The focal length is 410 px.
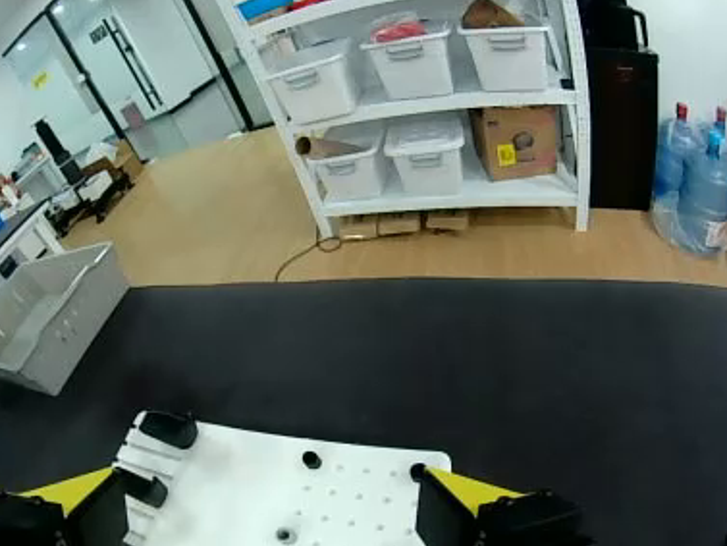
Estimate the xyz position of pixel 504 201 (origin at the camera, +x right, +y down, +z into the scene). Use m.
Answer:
(0.563, -0.292, 1.542)

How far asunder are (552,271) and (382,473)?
134.6 cm

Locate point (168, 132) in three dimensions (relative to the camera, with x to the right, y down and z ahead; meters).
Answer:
(-1.937, -1.544, 3.743)

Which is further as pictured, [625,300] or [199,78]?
[199,78]

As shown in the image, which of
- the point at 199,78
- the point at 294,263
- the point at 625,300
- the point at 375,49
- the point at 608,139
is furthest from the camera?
the point at 199,78

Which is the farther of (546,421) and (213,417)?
(213,417)

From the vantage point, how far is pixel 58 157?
292.8 centimetres

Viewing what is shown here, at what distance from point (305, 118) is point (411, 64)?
1.470 ft

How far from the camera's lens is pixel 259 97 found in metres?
3.389

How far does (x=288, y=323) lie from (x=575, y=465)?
11.69 inches

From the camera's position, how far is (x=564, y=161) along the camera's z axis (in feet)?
5.299

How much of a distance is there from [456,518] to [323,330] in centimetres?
30.9

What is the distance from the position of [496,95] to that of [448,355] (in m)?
1.210

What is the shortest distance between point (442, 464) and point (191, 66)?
3970 millimetres

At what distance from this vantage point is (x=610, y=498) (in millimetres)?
204

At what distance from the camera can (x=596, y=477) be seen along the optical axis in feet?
0.718

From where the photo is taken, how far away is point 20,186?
10.331ft

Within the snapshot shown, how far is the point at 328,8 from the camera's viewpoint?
115.9 centimetres

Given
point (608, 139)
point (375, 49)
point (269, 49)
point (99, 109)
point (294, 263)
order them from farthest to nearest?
point (99, 109) > point (294, 263) > point (269, 49) > point (608, 139) > point (375, 49)

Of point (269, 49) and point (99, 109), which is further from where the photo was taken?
point (99, 109)

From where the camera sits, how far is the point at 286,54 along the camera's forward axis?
1531 mm

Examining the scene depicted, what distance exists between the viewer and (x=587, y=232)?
150.4 centimetres

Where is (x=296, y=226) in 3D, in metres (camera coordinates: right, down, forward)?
(-0.335, -0.237, 2.039)
